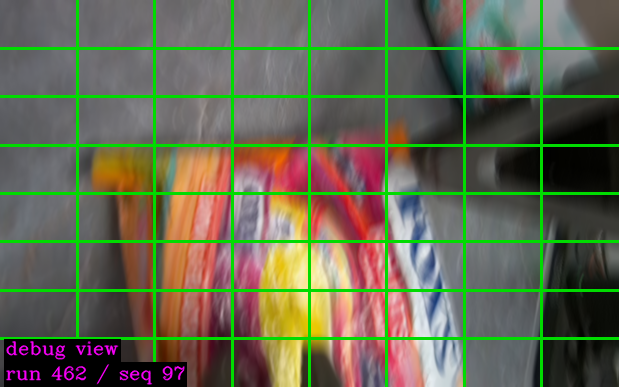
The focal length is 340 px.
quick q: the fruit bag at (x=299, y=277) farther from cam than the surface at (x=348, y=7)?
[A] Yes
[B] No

[B]

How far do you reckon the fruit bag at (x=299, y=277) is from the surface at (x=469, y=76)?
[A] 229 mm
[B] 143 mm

[A]

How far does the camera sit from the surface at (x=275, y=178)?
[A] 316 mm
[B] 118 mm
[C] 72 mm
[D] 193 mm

[B]

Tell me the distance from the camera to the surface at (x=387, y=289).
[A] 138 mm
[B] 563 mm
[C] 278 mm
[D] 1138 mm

[A]

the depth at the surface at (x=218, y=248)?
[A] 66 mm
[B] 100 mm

[B]

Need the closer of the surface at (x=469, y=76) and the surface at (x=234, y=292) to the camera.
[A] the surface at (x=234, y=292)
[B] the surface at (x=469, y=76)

[A]

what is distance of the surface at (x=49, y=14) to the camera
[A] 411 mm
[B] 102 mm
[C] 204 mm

[B]

